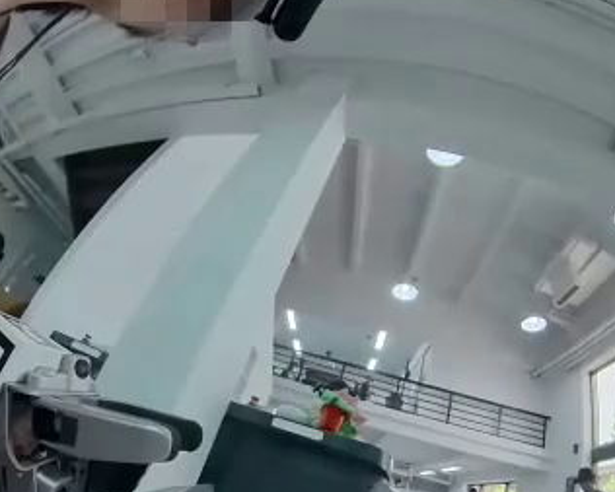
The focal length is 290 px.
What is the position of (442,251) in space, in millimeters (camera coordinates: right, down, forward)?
(2822, 22, 6067)

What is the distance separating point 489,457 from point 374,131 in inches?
254.58

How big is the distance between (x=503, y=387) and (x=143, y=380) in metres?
7.36

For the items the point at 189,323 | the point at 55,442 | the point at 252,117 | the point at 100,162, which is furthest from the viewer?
the point at 100,162

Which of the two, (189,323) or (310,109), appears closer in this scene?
(189,323)

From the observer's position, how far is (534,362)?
5.66 m

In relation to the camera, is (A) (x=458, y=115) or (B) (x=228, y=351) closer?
(B) (x=228, y=351)

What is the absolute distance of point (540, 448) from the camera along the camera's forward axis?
4242 millimetres

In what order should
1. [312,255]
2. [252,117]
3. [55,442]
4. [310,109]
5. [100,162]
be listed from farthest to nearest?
[312,255]
[100,162]
[252,117]
[310,109]
[55,442]

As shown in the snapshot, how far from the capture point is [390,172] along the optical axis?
5.50 meters

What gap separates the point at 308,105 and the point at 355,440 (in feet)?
3.97

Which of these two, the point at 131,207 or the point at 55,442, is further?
the point at 131,207

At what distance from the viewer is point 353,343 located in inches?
279.70

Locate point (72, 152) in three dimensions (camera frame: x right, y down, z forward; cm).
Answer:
(-181.1, -87.2, 202.4)

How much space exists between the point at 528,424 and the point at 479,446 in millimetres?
1287

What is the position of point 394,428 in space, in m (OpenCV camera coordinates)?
(1.888, 3.629, 5.133)

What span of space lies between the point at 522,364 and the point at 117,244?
25.778ft

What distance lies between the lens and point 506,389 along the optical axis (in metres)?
5.37

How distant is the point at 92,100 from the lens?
1894 millimetres

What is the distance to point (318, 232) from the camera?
274.06 inches

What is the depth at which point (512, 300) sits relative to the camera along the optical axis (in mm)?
5916

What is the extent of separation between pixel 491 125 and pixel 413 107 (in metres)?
0.34

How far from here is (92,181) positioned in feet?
7.52
